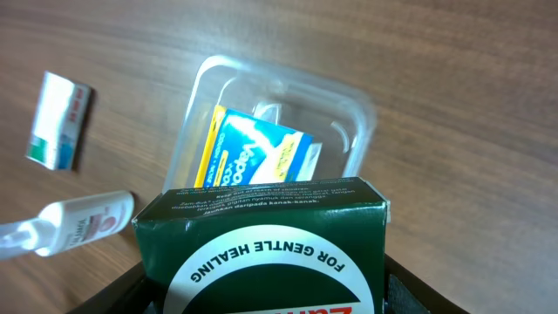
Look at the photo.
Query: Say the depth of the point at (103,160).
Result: It's about 37.3 centimeters away.
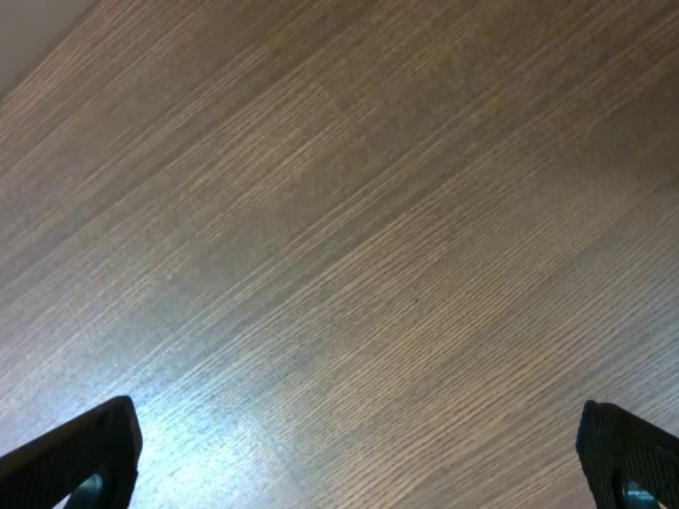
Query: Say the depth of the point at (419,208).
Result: It's about 28.1 centimeters away.
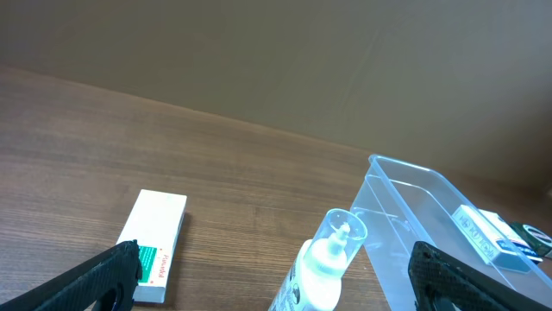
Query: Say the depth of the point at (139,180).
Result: It's about 35.9 centimeters away.
